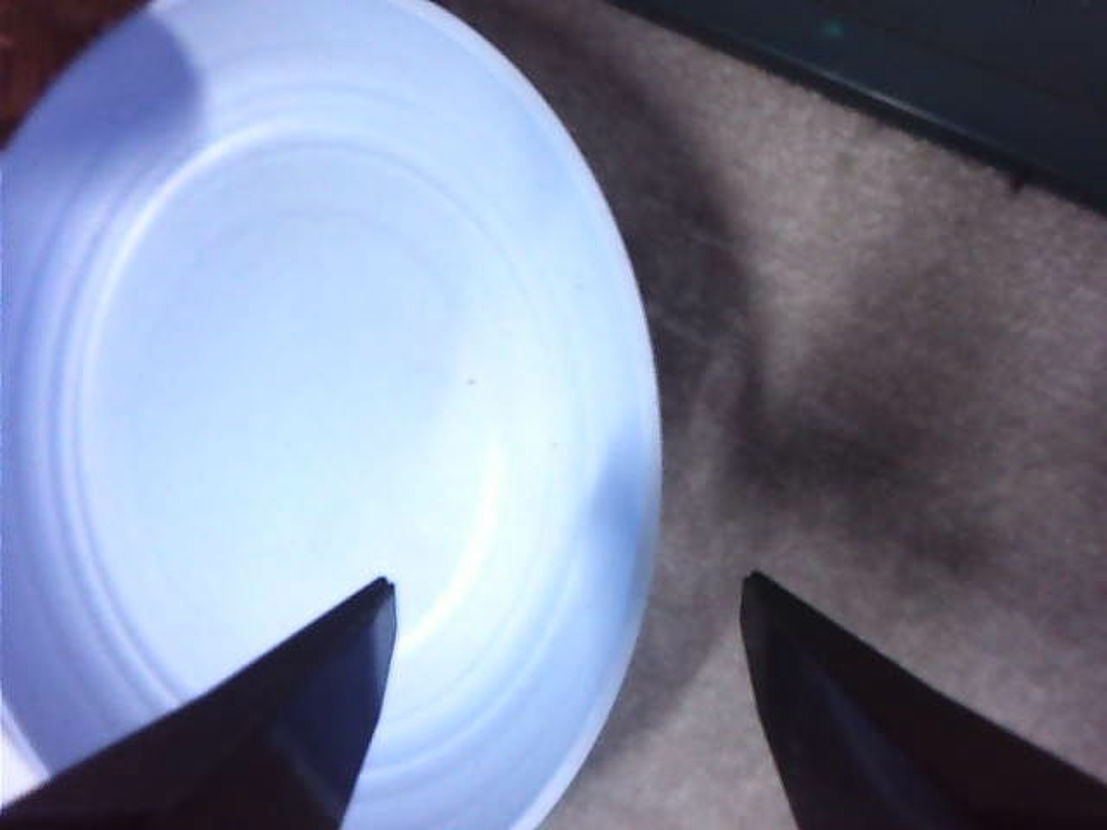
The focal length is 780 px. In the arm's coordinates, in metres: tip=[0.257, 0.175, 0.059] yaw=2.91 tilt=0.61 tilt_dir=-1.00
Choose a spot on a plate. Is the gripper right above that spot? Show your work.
Plate: pixel (310, 381)
Where the gripper would land: (618, 581)
Error right in the picture ≈ -0.082 m
Error up in the picture ≈ 0.038 m
Picture right, in the arm's axes = (cos(yaw), sin(yaw)) = (cos(2.91), sin(2.91)) = (-0.973, 0.230)
Picture up, in the arm's axes = (-sin(yaw), cos(yaw)) = (-0.230, -0.973)
Move = error right · picture right + error up · picture up = -0.082 · (-0.973, 0.230) + 0.038 · (-0.230, -0.973) = (0.071, -0.056) m
New position = tip + move = (0.257, 0.175) + (0.071, -0.056) = (0.328, 0.119) m
Length of the move = √(0.071² + (-0.056)²) = 0.090 m
Lined up (within 0.02 m)? 0.090 ≥ 0.02, so no
